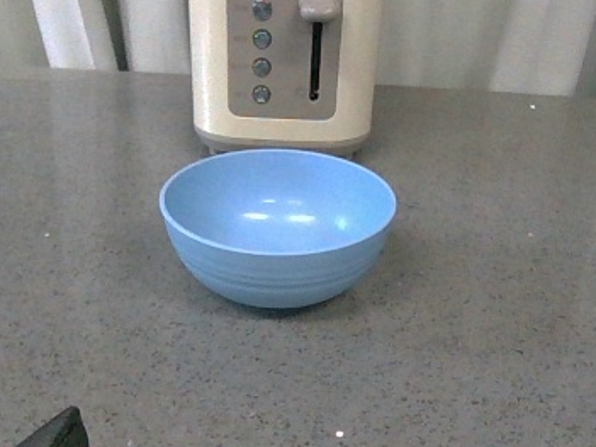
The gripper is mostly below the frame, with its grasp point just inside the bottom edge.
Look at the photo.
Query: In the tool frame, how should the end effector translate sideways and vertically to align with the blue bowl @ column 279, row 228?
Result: Move the gripper 2.2 centimetres to the left and 11.6 centimetres down.
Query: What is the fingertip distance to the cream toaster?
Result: It measures 44.9 centimetres.
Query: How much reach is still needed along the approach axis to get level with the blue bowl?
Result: 32.5 centimetres from the fingertips.
